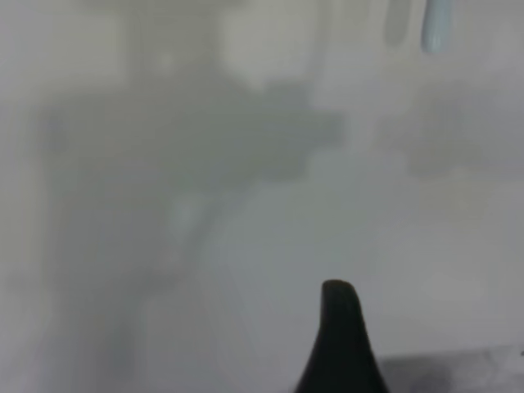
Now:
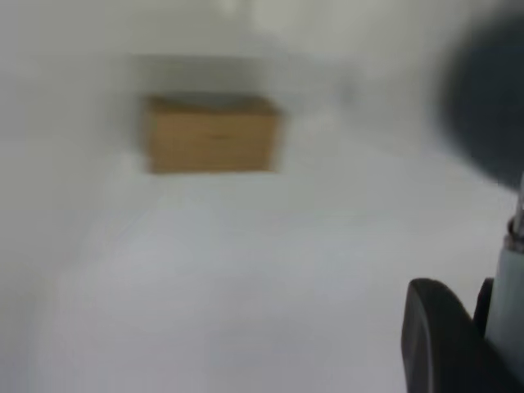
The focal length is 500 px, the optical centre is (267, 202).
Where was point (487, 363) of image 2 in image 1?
on the gripper
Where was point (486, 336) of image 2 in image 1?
on the gripper
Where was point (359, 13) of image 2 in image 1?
out of view
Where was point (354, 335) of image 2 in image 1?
out of view
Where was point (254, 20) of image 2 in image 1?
out of view
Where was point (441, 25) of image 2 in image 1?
out of view
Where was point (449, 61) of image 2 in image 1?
out of view
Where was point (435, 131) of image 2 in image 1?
out of view
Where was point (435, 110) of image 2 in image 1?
out of view
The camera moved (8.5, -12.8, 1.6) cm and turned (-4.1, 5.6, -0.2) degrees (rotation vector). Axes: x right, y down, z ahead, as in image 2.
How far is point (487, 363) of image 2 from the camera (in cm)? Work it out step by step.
In image 1: it moves with the camera, so can't triangulate
Estimated depth ~ 9.1 cm
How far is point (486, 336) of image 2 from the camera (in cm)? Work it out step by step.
In image 1: it moves with the camera, so can't triangulate
Estimated depth ~ 10.2 cm
